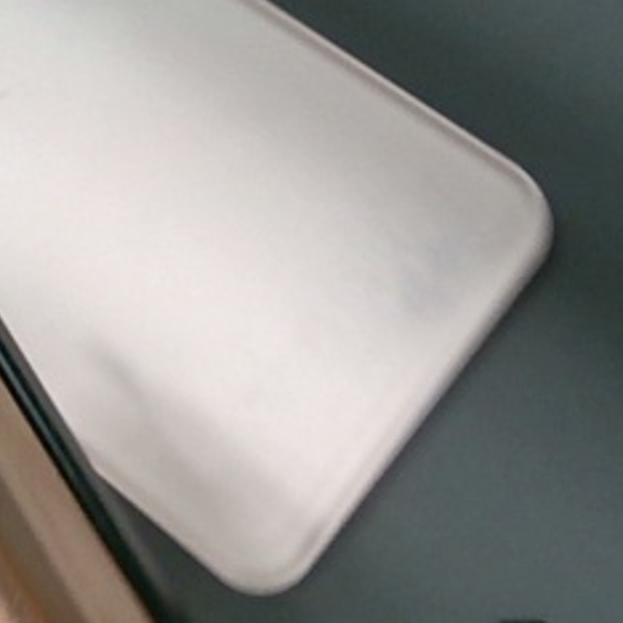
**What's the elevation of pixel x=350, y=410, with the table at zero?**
~0 mm.

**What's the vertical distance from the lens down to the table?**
~556 mm.

